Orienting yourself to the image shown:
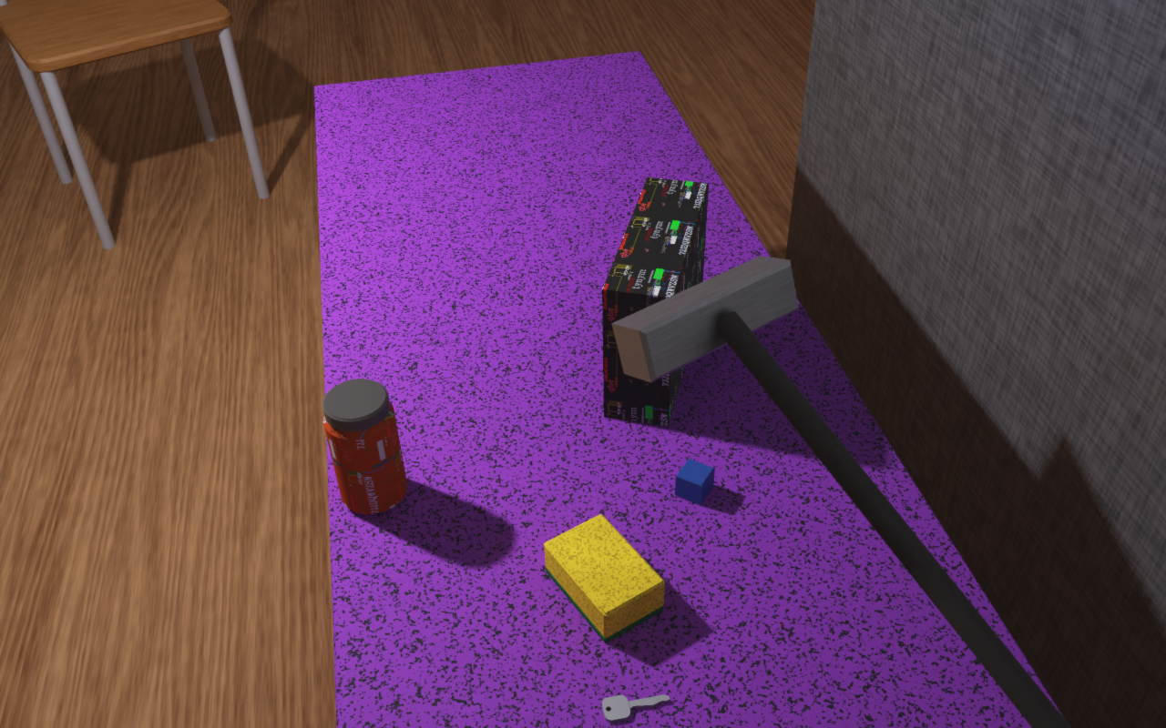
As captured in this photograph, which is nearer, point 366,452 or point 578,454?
point 366,452

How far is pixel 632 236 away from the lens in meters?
1.020

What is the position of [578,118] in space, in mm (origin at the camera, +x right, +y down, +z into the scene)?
(-6, -361, 1561)

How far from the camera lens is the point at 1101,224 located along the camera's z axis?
113.1cm

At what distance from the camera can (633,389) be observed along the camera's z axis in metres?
1.020

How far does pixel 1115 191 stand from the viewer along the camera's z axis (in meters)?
1.102

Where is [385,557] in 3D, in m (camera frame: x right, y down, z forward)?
(-0.170, 0.167, 0.918)

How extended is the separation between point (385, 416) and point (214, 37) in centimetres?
295.2

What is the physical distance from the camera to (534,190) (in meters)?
1.401

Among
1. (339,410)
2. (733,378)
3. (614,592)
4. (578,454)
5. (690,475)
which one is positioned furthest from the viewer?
(733,378)

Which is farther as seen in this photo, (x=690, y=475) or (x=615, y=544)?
(x=690, y=475)

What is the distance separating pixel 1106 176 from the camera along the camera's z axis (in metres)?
1.112

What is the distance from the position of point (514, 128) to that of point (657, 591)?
0.884 meters

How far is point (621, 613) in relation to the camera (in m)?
0.832

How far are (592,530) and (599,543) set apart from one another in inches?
0.60

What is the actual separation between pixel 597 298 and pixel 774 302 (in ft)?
2.357

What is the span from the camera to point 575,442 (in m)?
1.025
